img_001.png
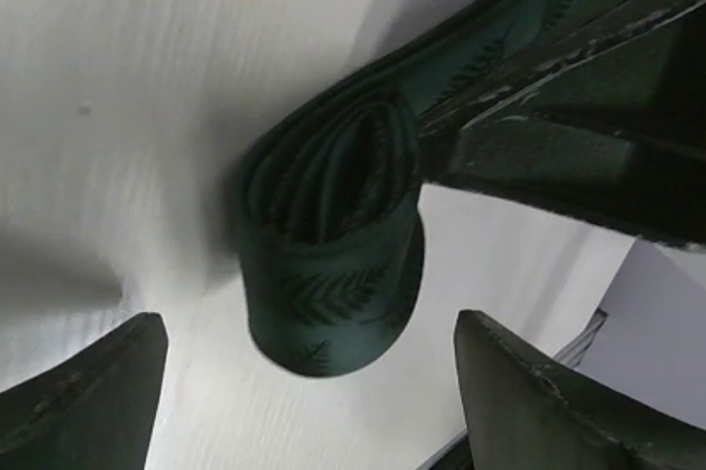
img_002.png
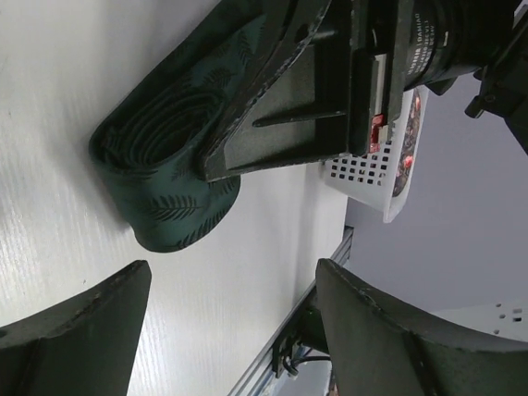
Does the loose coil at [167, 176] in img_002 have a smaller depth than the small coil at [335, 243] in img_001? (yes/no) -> no
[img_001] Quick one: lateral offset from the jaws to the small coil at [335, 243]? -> right 0.7 cm
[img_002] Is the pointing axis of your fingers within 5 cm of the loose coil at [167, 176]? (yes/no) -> yes
